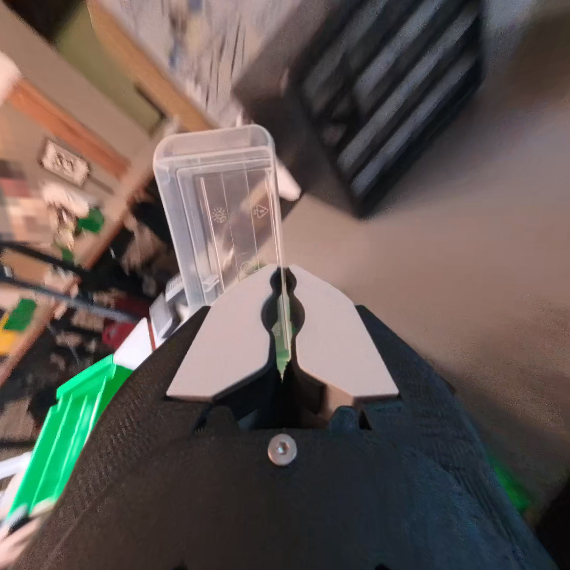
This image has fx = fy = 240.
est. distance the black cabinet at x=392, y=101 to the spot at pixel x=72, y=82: 7152 millimeters
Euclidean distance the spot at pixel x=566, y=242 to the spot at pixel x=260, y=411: 333 millimeters
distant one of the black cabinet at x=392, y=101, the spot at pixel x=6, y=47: the spot at pixel x=6, y=47
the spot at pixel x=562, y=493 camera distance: 162 millimeters
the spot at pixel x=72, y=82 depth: 4665 millimeters
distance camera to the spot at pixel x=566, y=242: 223 millimeters
